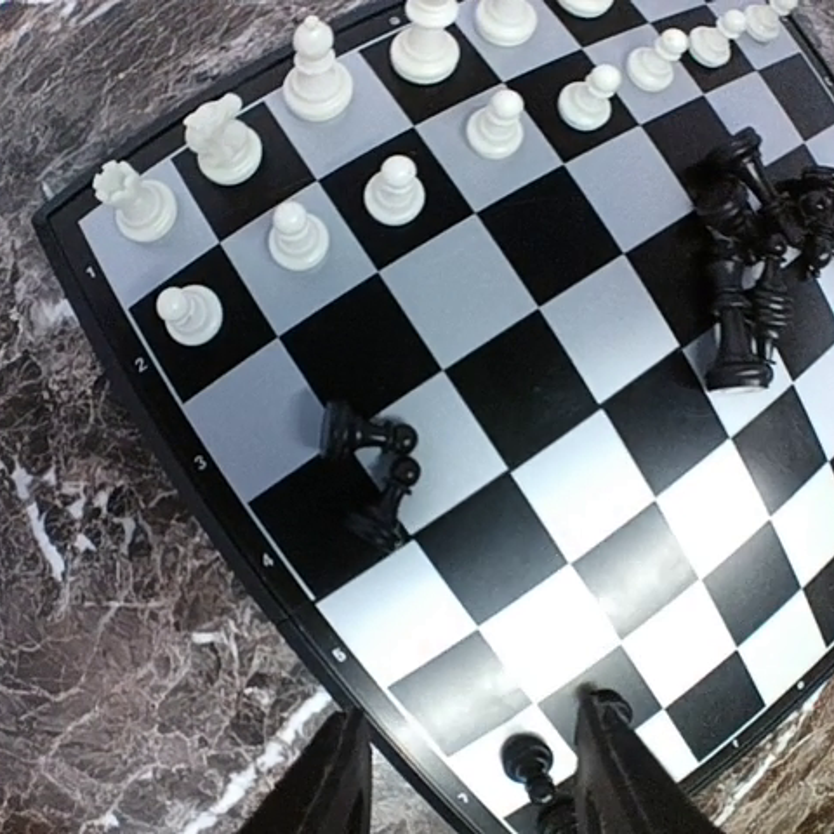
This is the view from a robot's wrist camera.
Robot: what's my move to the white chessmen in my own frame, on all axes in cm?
Measured from the fingertips in the gripper frame, the white chessmen lies 4.1 cm to the left, 7.3 cm up and 7.6 cm forward.
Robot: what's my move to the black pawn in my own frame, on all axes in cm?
Measured from the fingertips in the gripper frame, the black pawn lies 1.8 cm to the right, 6.9 cm down and 3.9 cm forward.
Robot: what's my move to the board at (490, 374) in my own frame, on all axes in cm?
Measured from the fingertips in the gripper frame, the board lies 0.6 cm to the right, 3.3 cm up and 8.8 cm forward.
